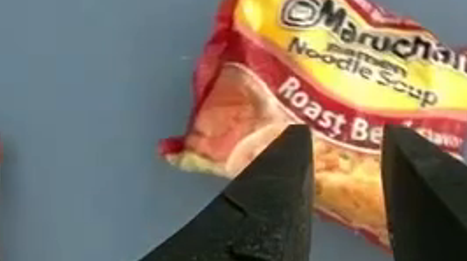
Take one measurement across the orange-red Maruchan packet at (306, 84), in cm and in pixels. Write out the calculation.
True size ≈ 12.3 cm
Edges: (206, 46), (462, 145)
Size in the image = √((462 - 206)² + (145 - 46)²) = 274 px
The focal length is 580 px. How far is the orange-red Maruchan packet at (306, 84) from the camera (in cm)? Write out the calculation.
Distance = focal length · true size / size in the image = 580 · 12.3 / 274 = 26.0 cm
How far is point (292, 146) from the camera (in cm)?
9.7
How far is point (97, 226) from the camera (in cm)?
27.2
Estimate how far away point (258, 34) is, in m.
0.259
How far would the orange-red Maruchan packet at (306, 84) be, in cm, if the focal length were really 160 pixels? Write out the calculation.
Distance = focal length · true size / size in the image = 160 · 12.3 / 274 = 7.2 cm
